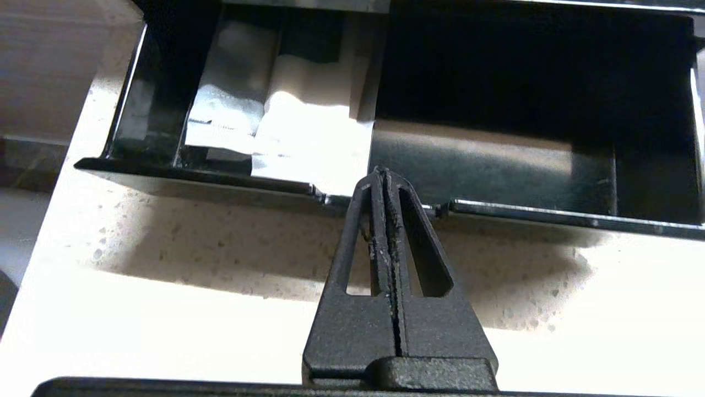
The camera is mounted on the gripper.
> How far back from the lens is point <162, 212>?
18.4 cm.
> what's the real distance the drawer seen at <551, 217> to point <162, 212>
17.5 cm.
> Along the viewing direction, how far away is the drawer seen at <551, 217>?
10.8 cm.
> Next: point <637, 318> or point <473, 364>, which is closer to the camera?
Point <473, 364>.
